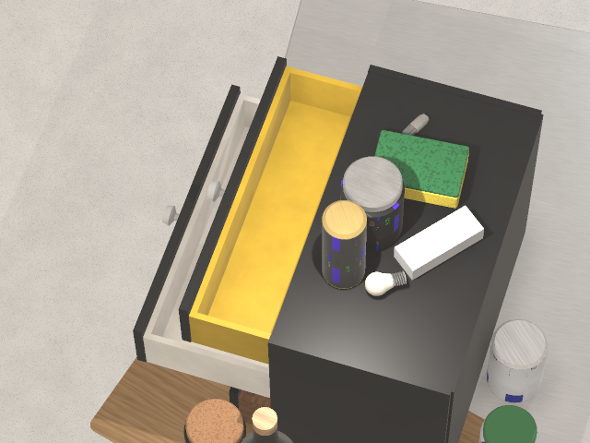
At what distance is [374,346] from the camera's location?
284.4 centimetres

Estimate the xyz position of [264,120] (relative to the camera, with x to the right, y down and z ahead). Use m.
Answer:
(-0.040, -0.130, 3.029)

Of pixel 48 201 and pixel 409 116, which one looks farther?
pixel 48 201

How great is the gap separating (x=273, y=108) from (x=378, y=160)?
25.0cm

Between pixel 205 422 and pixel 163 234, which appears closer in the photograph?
pixel 205 422

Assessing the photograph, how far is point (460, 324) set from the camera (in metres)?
2.858

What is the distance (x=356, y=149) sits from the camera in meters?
2.980

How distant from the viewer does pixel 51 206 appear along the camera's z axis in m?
4.121

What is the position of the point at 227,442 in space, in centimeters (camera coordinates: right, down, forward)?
(-8.6, 27.9, 296.8)

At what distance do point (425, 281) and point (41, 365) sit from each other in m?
1.244

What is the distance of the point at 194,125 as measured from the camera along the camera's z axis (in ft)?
13.775

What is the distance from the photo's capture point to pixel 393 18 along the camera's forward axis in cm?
345.0

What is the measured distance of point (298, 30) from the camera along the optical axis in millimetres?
3442

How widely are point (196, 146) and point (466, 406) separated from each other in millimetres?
1218

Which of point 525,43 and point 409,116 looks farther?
point 525,43

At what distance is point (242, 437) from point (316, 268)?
253 mm

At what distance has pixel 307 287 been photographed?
2.884 meters
